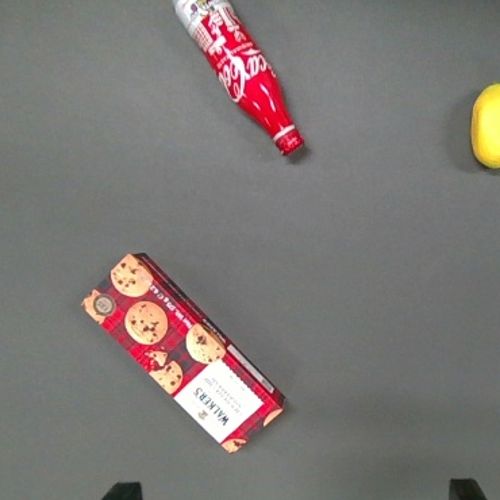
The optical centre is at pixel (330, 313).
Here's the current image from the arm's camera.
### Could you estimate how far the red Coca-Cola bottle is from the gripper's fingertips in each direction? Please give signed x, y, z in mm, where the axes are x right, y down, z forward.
(-77, -283, 325)

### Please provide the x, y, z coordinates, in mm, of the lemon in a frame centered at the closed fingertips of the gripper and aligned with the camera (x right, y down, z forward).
(175, -235, 340)

